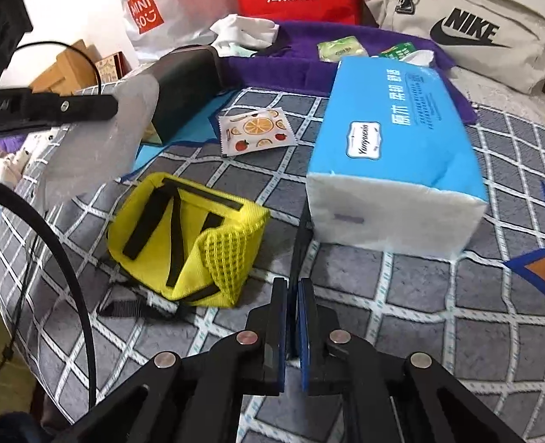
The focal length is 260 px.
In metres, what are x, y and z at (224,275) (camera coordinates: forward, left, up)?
(0.127, 0.024, -0.026)

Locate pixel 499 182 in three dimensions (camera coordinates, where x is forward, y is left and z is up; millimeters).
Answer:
(151, -183, 31)

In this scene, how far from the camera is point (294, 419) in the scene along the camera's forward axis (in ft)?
0.315

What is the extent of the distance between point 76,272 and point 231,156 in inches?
6.48

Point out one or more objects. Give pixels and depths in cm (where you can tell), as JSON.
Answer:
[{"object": "thin black strap", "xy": [300, 244], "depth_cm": 14.5}, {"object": "yellow mesh pouch", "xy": [187, 236]}, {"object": "blue tissue pack", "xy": [395, 151], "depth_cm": 10.6}, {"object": "fruit-print wipe packet", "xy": [255, 132], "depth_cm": 21.9}, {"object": "checked bedspread", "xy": [434, 312], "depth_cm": 11.2}, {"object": "beige Nike bag", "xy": [467, 23]}]

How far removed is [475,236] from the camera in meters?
0.129

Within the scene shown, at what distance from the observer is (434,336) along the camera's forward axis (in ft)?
0.337

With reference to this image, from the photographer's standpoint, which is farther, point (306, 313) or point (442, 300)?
point (442, 300)

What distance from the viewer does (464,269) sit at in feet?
0.385

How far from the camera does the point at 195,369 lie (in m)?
0.069

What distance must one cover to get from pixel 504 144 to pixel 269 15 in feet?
1.475

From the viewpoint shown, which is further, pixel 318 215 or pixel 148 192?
pixel 148 192

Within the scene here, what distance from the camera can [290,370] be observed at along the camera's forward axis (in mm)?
114

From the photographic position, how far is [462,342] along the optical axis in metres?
0.090

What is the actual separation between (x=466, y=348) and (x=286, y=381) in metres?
0.090

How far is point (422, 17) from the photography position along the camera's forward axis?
0.260m

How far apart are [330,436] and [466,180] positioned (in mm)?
130

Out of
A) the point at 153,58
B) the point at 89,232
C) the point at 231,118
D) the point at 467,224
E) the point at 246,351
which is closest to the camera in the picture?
the point at 246,351
